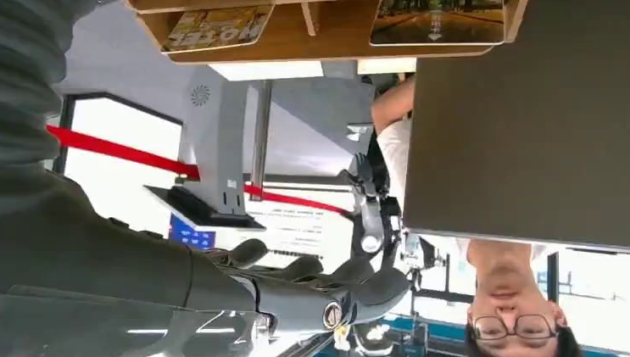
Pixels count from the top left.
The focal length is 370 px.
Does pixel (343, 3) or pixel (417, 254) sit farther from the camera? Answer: Pixel (417, 254).
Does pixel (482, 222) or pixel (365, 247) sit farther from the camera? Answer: Pixel (365, 247).
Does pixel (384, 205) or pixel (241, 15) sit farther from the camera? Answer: Pixel (384, 205).
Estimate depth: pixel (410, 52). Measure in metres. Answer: 0.192 metres.
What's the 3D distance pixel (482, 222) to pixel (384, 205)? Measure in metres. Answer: 1.851 metres.
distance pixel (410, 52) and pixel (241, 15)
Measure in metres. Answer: 0.092 metres.
